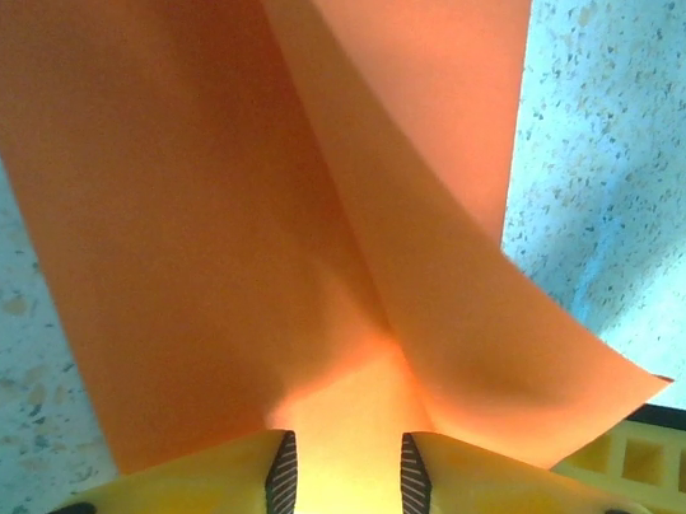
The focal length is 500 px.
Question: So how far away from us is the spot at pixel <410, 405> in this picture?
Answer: 0.121 m.

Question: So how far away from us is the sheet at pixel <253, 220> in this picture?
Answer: 0.079 m.

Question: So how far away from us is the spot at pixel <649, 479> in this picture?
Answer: 0.113 m.

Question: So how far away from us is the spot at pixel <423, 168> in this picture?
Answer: 0.099 m.

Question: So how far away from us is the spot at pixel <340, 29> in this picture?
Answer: 0.078 m.

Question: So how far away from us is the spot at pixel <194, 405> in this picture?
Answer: 0.084 m.

